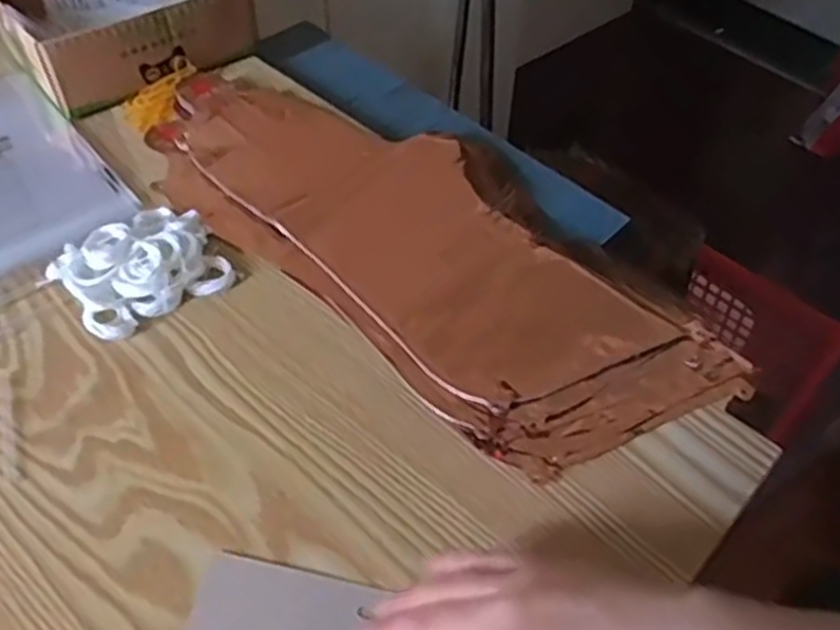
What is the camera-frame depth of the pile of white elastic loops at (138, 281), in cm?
55.0
